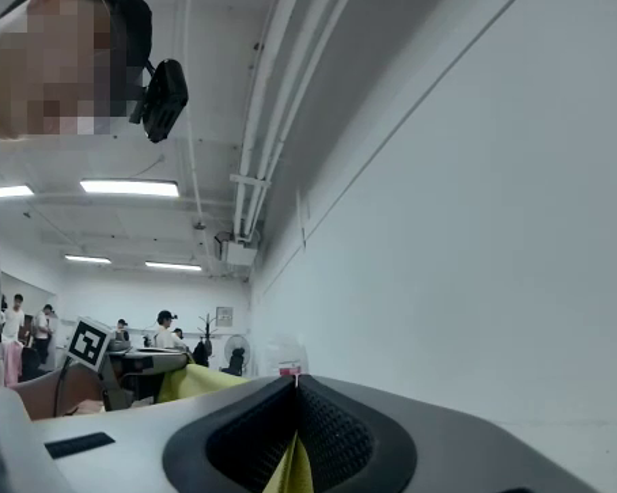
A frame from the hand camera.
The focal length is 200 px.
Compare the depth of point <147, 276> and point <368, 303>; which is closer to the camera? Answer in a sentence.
The nearer one is point <368, 303>.
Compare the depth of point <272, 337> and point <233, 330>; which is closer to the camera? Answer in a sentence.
The nearer one is point <272, 337>.
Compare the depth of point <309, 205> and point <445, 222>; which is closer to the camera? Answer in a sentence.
The nearer one is point <445, 222>.
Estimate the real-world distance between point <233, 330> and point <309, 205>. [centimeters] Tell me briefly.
Straight line: 459 cm.
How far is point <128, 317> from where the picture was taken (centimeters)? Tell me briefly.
Maybe 401 cm.
